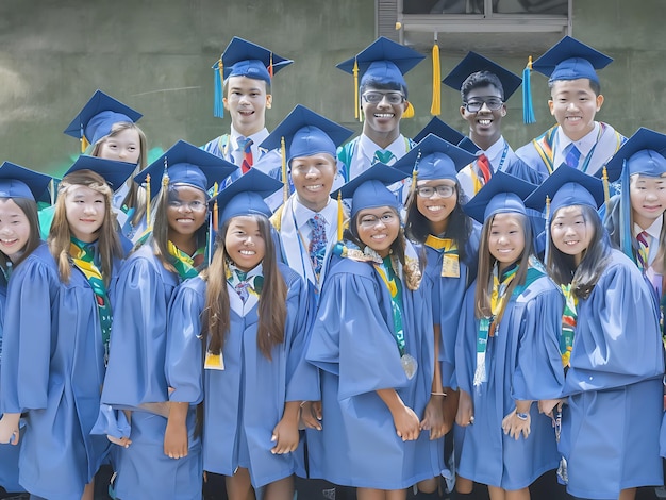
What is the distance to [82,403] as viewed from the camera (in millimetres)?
3883

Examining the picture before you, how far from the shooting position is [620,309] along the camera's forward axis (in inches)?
147

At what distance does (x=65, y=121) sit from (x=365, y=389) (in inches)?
195

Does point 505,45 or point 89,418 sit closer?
point 89,418

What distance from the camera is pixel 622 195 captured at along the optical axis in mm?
4027

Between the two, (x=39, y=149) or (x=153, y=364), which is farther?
(x=39, y=149)

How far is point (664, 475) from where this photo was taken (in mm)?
4141

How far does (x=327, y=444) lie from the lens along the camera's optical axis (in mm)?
3938

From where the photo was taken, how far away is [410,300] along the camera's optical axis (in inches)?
157

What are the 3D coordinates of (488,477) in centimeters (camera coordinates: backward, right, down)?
(-386, 68, 99)

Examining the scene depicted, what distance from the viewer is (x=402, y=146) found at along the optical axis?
5.02m

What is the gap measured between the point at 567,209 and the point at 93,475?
2.42 m

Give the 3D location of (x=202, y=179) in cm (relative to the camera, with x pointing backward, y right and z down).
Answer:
(-419, -62, -34)

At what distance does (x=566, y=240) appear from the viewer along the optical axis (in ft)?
12.8

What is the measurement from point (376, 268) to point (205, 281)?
2.51 feet

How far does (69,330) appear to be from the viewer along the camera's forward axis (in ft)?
12.7

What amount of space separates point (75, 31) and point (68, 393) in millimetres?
4624

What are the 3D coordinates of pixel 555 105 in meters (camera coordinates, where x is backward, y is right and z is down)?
(-5.05, 1.27, -0.82)

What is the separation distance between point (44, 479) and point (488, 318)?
205 cm

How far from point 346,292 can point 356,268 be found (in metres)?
0.12

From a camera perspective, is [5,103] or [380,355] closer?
[380,355]
